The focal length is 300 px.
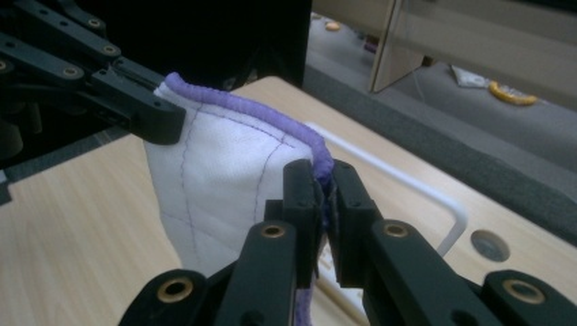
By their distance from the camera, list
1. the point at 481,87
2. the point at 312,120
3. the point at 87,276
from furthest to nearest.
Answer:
the point at 481,87
the point at 312,120
the point at 87,276

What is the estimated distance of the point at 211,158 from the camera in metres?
0.132

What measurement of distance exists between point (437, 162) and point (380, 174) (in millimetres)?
1084

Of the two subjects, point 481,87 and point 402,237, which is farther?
point 481,87

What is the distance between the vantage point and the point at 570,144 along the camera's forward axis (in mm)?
1550

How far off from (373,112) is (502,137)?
0.689 meters

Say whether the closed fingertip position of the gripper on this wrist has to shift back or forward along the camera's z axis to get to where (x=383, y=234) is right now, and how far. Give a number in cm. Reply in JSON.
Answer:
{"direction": "back", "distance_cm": 4.6}

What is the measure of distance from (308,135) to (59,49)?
14.6 cm

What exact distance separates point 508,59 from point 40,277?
1.638 meters

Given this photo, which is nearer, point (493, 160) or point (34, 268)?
point (34, 268)

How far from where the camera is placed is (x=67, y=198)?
435mm

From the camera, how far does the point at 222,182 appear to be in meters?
0.133

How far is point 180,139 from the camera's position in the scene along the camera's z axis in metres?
0.139

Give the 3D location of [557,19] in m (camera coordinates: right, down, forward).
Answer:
(0.986, -0.526, 1.080)

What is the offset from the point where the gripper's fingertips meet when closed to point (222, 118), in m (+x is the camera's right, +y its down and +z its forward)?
(-0.036, -0.025, 0.011)

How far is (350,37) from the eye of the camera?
2.397 metres

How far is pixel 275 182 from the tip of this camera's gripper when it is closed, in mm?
14

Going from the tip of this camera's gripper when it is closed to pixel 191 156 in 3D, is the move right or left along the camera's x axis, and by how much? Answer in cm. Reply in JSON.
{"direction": "left", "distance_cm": 5.4}

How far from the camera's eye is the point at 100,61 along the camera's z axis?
15.7 centimetres

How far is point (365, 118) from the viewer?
1640 millimetres

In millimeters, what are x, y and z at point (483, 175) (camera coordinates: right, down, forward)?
(909, 60, 1364)

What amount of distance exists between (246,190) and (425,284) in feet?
0.278

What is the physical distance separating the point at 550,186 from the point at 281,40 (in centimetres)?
143.1

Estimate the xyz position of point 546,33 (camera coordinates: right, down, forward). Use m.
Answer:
(0.985, -0.495, 1.122)

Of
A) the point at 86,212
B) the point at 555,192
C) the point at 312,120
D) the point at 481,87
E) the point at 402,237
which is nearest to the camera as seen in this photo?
the point at 402,237

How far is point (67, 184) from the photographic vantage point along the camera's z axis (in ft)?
1.493

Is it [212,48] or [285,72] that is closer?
[212,48]
